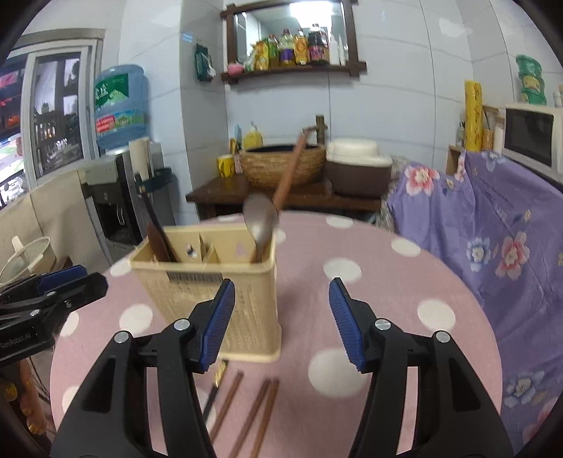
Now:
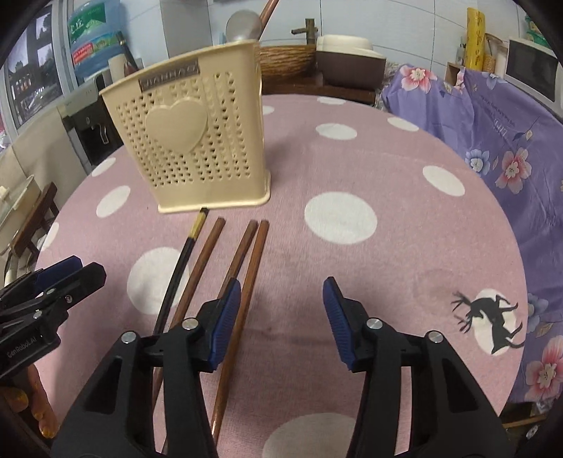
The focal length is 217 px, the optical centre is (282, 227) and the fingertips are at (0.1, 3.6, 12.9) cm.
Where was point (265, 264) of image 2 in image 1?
[275, 414]
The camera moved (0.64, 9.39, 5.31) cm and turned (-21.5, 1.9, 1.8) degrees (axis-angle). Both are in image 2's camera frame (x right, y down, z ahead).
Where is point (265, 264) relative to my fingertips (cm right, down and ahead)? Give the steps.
Match in image 1: (275, 414)
Lens distortion: too large to triangulate
Depth by eye ≈ 17.5 cm
Right of the camera = (x − centre x) × depth / focal length = (265 − 282) × 17.5 / 217 = -1.4 cm
Down from the camera = (y − centre y) × depth / focal length = (264 − 227) × 17.5 / 217 = 3.0 cm
From the fingertips = (right, down, depth) − fingertips = (-1.4, 3.0, 17.5) − (0.1, 3.6, 12.9) = (-1.5, -0.6, 4.6) cm
Between the fingers? no
